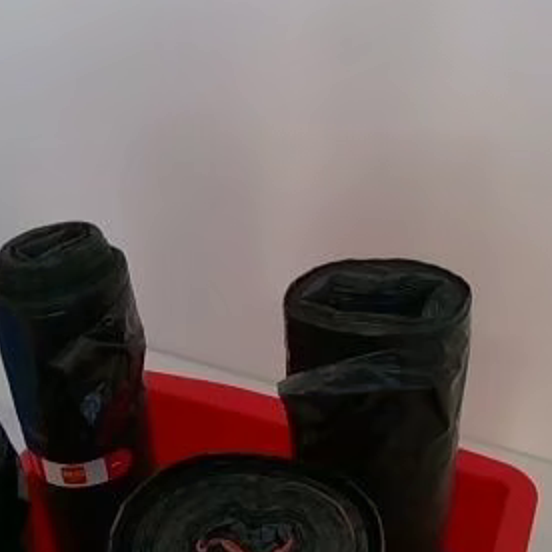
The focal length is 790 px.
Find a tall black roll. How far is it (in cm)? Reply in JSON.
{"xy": [61, 297], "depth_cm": 22.1}
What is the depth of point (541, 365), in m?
0.359
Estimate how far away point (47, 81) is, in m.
0.395
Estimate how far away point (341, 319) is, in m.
0.195
